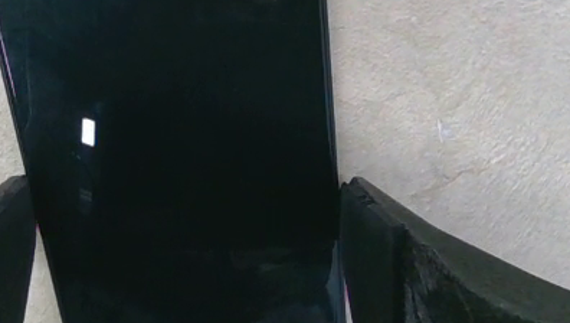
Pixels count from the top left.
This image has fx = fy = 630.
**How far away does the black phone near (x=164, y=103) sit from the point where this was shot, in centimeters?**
approximately 13.5 cm

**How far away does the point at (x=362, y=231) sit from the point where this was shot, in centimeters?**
approximately 13.3 cm

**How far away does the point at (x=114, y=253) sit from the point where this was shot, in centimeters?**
approximately 14.7 cm

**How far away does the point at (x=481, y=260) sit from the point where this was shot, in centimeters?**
approximately 10.1 cm

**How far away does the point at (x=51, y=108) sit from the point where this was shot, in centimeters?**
approximately 13.3 cm

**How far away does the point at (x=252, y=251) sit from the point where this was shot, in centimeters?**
approximately 15.2 cm

